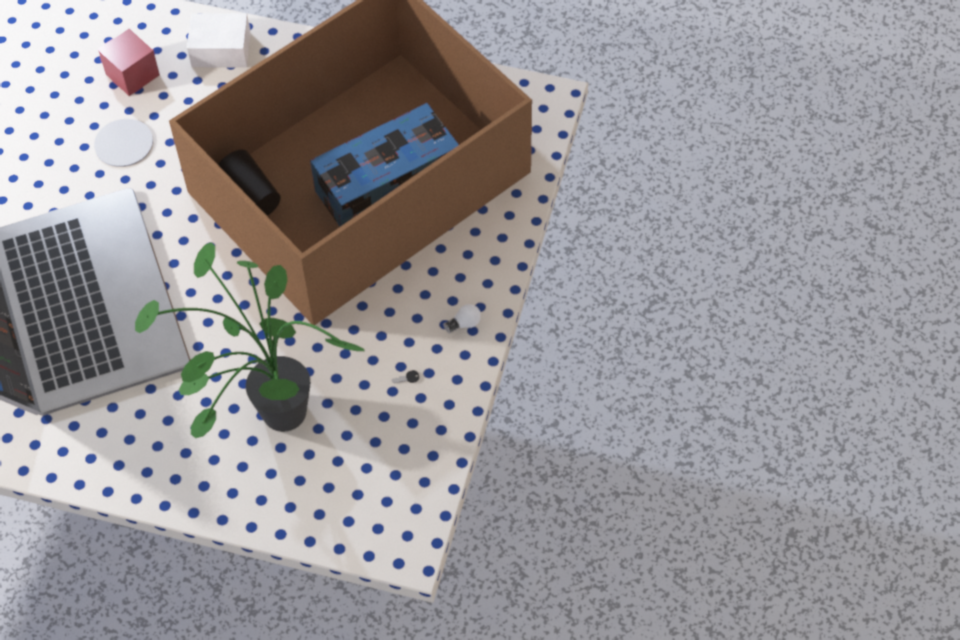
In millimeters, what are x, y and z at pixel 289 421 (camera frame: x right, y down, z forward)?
(-251, 134, 2379)

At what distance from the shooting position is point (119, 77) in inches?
105.79

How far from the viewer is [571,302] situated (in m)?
3.268

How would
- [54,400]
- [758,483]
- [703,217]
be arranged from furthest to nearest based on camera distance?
[703,217] → [758,483] → [54,400]

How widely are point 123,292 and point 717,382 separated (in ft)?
3.737

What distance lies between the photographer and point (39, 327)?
97.97 inches

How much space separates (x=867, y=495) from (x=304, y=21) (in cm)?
146.1

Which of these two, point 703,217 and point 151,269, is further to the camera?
point 703,217

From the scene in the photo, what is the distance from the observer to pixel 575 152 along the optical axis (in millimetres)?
3442

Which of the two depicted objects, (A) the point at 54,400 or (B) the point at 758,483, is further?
(B) the point at 758,483

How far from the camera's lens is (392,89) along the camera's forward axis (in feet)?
8.879

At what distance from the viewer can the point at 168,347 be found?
2.469 meters

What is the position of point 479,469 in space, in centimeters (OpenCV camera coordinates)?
(-0.1, 25.7, 309.6)

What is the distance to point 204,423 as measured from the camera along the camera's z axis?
2130mm

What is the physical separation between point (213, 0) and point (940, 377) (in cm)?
161.5

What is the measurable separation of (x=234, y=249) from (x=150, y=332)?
0.178 meters

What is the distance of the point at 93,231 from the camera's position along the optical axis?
2570mm
